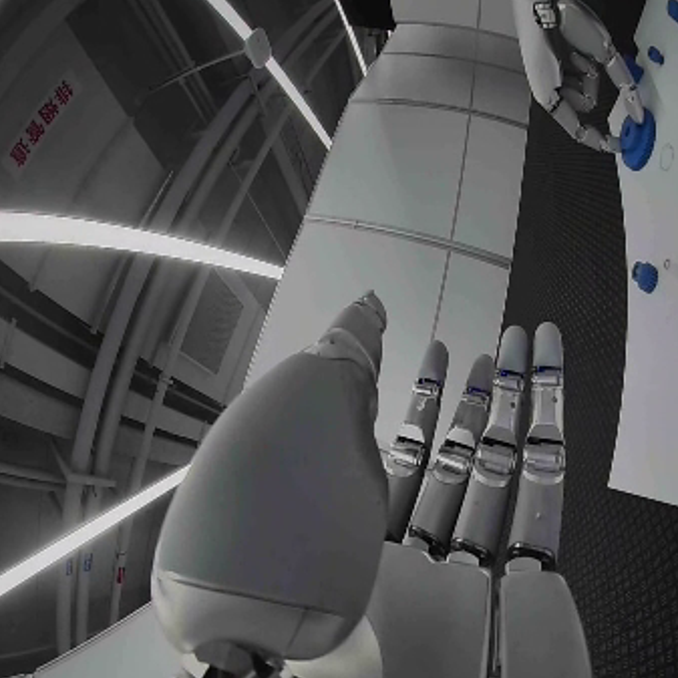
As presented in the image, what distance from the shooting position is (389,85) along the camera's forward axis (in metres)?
1.65

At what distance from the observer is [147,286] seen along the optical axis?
5.914 ft

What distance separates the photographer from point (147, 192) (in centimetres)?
190.9

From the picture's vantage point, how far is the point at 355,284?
1.28 metres

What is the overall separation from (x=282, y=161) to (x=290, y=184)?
10.69 inches

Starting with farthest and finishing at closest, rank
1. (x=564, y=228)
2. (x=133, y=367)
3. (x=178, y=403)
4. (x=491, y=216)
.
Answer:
1. (x=178, y=403)
2. (x=133, y=367)
3. (x=491, y=216)
4. (x=564, y=228)

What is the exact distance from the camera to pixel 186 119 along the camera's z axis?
2.07 meters

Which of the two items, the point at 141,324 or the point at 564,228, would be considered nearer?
the point at 564,228

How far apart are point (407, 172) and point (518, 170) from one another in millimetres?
595

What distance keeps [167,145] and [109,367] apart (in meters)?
1.62

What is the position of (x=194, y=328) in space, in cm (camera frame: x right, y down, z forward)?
(-142.1, -11.0, 247.8)

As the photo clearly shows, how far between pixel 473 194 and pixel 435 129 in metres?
0.46

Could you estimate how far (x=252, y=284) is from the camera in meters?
3.04

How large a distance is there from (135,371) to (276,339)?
1.55 meters

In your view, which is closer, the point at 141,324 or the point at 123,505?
the point at 123,505

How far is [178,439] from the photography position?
248.3cm

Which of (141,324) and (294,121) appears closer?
(141,324)

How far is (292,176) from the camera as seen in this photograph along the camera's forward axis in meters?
3.16

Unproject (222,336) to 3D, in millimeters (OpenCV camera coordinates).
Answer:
(-1283, -42, 2857)

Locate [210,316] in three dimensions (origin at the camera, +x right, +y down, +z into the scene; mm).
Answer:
(-1320, -208, 2638)

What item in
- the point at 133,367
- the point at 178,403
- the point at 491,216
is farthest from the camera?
the point at 178,403

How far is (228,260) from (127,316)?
0.78 metres

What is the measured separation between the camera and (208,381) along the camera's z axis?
279.7 cm
